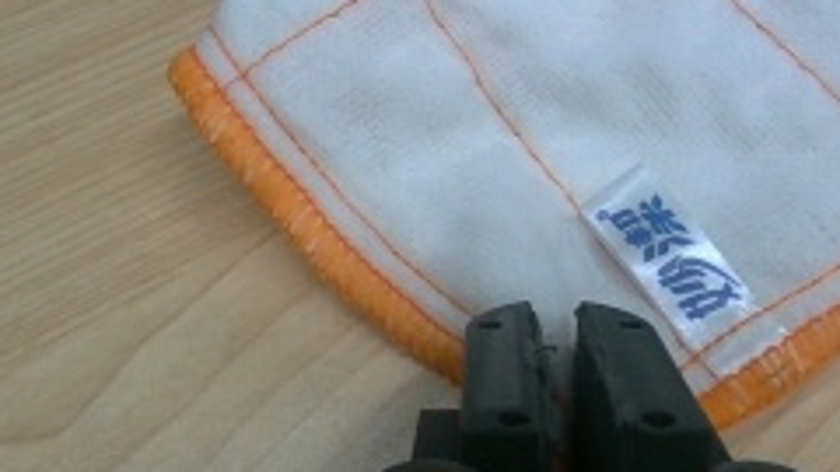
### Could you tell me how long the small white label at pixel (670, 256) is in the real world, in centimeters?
2.7 centimeters

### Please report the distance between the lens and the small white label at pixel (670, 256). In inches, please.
4.1 inches

